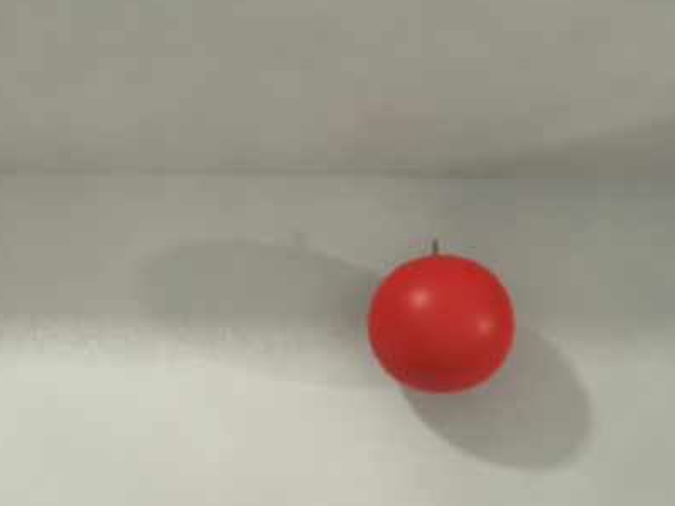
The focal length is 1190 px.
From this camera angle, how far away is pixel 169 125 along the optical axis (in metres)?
0.535

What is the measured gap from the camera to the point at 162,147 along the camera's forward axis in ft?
1.820

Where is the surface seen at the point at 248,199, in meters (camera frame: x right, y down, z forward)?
(-0.043, -0.026, 0.582)

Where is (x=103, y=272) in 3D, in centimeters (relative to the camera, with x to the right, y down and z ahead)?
(-11.1, 0.9, 56.0)

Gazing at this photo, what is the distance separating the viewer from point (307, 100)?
0.519m

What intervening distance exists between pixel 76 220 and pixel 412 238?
0.163 meters

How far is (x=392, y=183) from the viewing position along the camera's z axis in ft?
1.942

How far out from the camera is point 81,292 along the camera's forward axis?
556mm

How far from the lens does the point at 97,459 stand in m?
0.526

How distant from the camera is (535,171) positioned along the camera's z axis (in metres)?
0.592

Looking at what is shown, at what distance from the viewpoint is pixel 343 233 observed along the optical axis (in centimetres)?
57.9

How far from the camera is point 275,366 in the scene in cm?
55.1

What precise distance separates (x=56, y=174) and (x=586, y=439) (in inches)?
11.12

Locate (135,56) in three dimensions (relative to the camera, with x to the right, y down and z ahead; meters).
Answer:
(-0.082, -0.080, 0.480)
